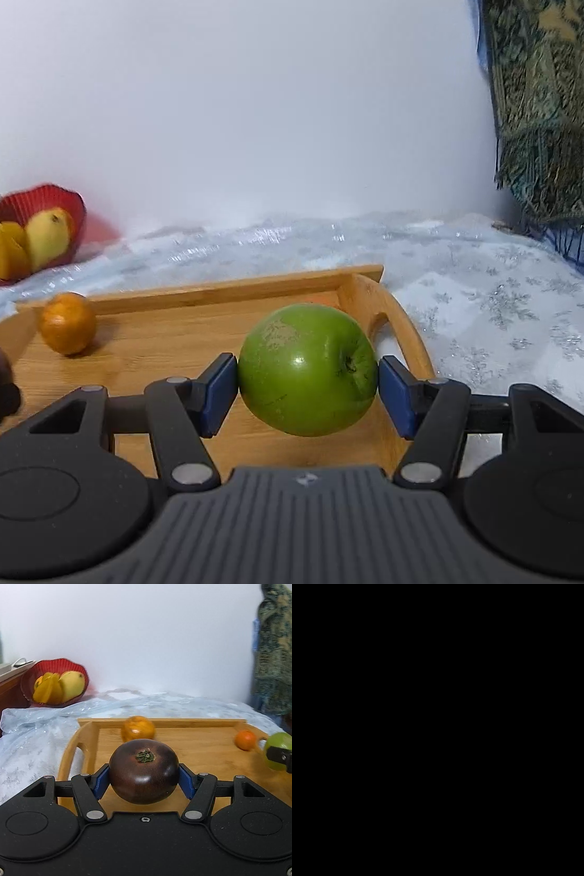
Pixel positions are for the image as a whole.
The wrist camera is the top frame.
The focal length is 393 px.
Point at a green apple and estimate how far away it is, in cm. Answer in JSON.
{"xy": [308, 368], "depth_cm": 11.9}
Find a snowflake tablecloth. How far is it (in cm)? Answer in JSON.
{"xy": [550, 320], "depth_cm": 29.7}
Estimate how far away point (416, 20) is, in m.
0.54
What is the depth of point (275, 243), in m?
0.51
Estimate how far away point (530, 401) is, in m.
0.08
